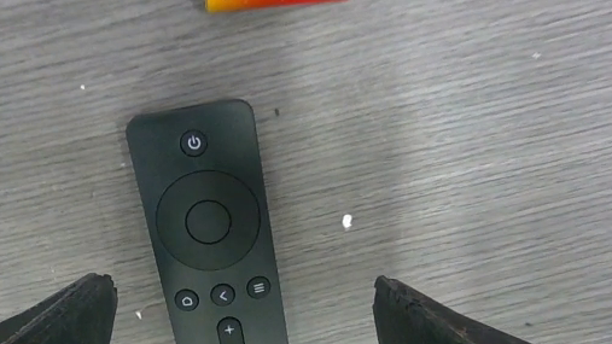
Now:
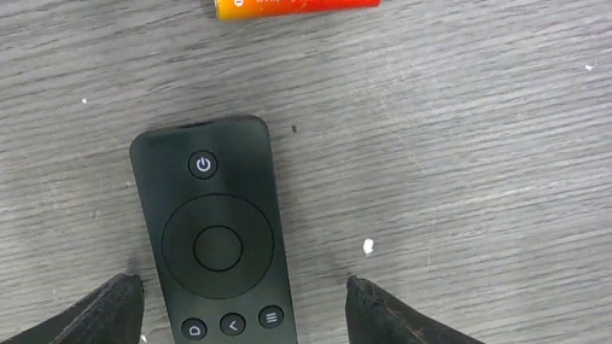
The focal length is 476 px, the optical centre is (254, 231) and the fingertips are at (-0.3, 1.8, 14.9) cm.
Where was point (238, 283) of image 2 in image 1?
[228, 255]
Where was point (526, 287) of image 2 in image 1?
[491, 258]
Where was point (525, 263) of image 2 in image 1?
[489, 235]
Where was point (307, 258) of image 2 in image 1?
[291, 234]
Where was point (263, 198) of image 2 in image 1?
[250, 175]
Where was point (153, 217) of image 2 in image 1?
[148, 194]
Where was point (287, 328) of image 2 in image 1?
[274, 299]
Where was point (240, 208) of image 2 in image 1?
[229, 183]
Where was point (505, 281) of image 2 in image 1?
[471, 252]
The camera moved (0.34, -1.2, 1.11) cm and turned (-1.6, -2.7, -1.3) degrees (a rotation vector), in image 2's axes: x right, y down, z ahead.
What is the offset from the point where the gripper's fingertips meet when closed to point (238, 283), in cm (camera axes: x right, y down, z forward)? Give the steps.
Same point in image 1: (228, 255)
Lens distortion: small
Without the rotation = (228, 255) rotated by (1.6, 2.7, 1.3) degrees = (250, 241)
Parallax in y = 241 − 283 = -42 px
Pixels from centre = 241 − 231 = 10 px
Depth = (focal length × move down − pixels from centre × move ahead) ÷ parallax = (476 × (-1.2) − 10 × 1.11) ÷ (-42) = (-571.2 − 11.1) ÷ (-42) = -582.3 ÷ (-42) = 13.9 cm
Right of the camera = (x − centre x) × depth ÷ focal length = (238 − 254) × 13.9 ÷ 476 = -0.5 cm
Down from the camera = (y − centre y) × depth ÷ focal length = (283 − 231) × 13.9 ÷ 476 = 1.5 cm
From the fingertips = (right, down, depth) − fingertips = (-0.5, 1.5, 13.9) − (-0.3, 1.8, 14.9) = (-0.2, -0.3, -1.0) cm
Between the fingers? yes
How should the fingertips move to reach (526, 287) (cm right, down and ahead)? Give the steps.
Same point in image 1: (491, 258)
Lens distortion: small
Without the rotation = (491, 258) rotated by (1.6, 2.7, 1.3) degrees = (519, 251)
Parallax in y = 251 − 287 = -36 px
Pixels from centre = 251 − 231 = 20 px
Depth = (focal length × move down − pixels from centre × move ahead) ÷ parallax = (476 × (-1.2) − 20 × 1.11) ÷ (-36) = (-571.2 − 22.2) ÷ (-36) = -593.4 ÷ (-36) = 16.5 cm
Right of the camera ≈ 9.6 cm
Down from the camera ≈ 2.0 cm
From the fingertips = (right, down, depth) − fingertips = (9.6, 2.0, 16.5) − (-0.3, 1.8, 14.9) = (9.9, 0.2, 1.6) cm
Between the fingers? no
